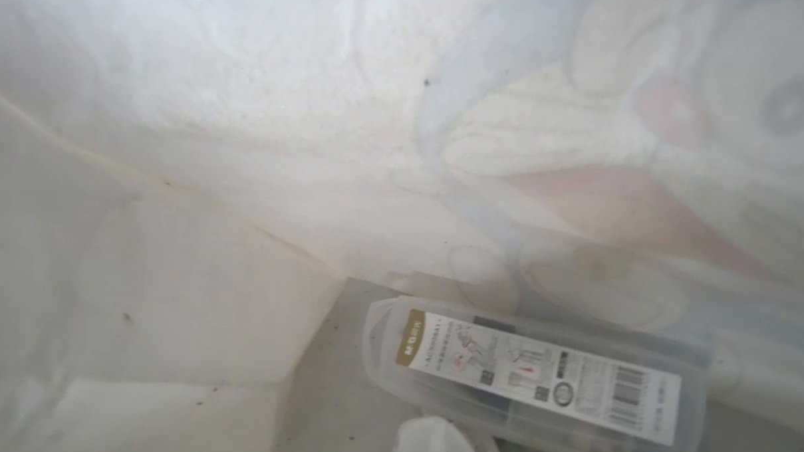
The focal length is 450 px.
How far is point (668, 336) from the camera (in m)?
0.174
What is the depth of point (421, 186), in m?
0.138
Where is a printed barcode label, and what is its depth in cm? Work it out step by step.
Pixel: (620, 395)
Endpoints: (402, 334), (677, 411)
Size in pixels = sqrt((677 - 402)**2 + (411 - 334)**2) = 286 px
True size ~ 11.0 cm
Distance from the camera = focal length * true size / size in pixels = 450 * 11.0 / 286 = 17.3 cm
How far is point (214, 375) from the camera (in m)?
0.156
